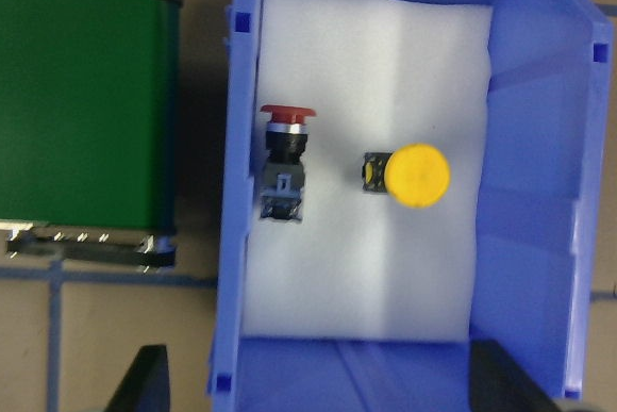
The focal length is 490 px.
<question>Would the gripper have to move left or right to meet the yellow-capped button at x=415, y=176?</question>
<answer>Right</answer>
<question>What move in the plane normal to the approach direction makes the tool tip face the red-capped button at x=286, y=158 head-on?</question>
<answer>Left: 0.7 centimetres, up: 5.0 centimetres</answer>
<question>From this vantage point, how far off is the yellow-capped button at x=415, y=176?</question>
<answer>Approximately 29.1 centimetres</answer>
